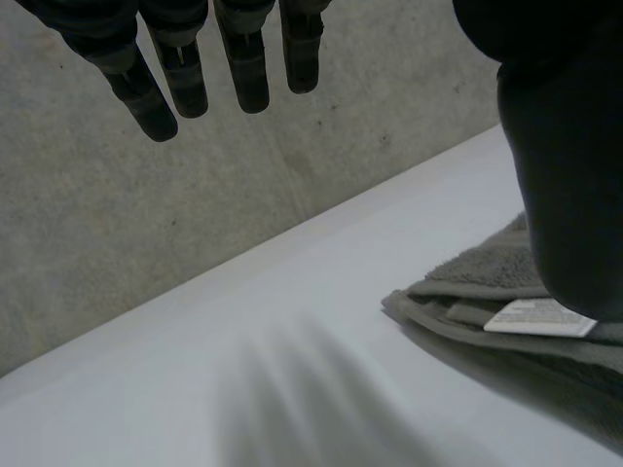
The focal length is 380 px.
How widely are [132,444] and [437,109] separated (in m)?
0.698

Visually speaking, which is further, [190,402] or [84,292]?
[84,292]

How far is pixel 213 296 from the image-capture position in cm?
46.6

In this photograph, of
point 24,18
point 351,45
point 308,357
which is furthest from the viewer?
point 351,45

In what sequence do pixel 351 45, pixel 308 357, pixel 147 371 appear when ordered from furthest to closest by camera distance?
pixel 351 45 > pixel 147 371 > pixel 308 357

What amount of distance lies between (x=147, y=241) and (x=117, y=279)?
0.073 m

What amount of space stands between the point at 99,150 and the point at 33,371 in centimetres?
33.2

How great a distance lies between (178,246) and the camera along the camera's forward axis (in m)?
0.604

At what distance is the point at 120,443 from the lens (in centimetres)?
28.7

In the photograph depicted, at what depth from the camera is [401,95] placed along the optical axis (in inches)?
27.24

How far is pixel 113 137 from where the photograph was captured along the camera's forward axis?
55.1 cm

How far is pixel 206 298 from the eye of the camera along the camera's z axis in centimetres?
47.4

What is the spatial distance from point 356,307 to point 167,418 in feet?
0.543

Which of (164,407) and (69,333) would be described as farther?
(69,333)

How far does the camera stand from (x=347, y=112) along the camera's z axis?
663 mm

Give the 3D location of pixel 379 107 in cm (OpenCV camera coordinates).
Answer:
(11.9, -23.1, 68.1)

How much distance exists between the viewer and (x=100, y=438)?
0.306 metres

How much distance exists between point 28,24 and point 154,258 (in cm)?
35.0

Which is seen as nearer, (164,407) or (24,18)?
(164,407)

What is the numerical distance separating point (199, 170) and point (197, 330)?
11.29 inches

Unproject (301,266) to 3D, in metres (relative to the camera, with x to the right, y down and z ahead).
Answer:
(-0.012, 0.032, 0.423)

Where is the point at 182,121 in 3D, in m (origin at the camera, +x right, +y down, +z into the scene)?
(-0.197, -0.175, 0.577)

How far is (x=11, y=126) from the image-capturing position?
0.509 m
